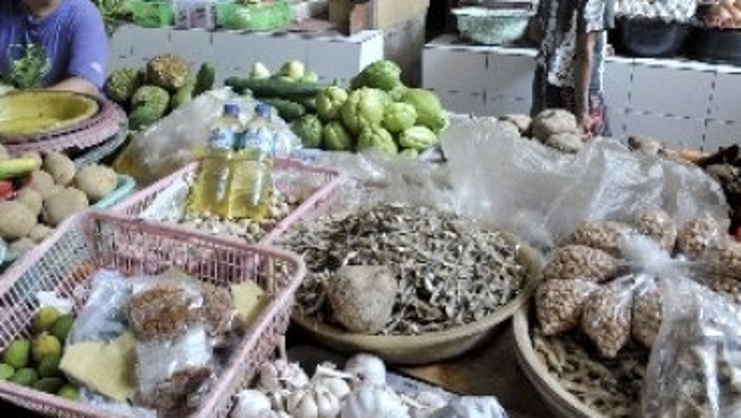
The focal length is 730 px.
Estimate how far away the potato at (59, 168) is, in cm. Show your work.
Endpoints: (43, 167), (76, 167)
Actual size ≈ 7.7 cm
Size in the image = 76 - 43 = 33 px
Depth = focal length · actual size / size in the image = 730 · 7.7 / 33 = 170.3 cm
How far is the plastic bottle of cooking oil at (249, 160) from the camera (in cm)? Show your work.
Endpoints: (259, 102), (248, 218)
Actual size ≈ 28.3 cm
Size in the image = √((259 - 248)² + (218 - 102)²) = 117 px
Depth = focal length · actual size / size in the image = 730 · 28.3 / 117 = 176.6 cm
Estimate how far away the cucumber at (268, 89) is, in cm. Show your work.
Endpoints: (225, 84), (322, 89)
Actual size ≈ 33.0 cm
Size in the image = √((322 - 225)² + (89 - 84)²) = 97 px
Depth = focal length · actual size / size in the image = 730 · 33.0 / 97 = 248.4 cm
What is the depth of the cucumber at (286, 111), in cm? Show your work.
Endpoints: (260, 99), (306, 112)
Actual size ≈ 15.6 cm
Size in the image = √((306 - 260)² + (112 - 99)²) = 48 px
Depth = focal length · actual size / size in the image = 730 · 15.6 / 48 = 237.2 cm
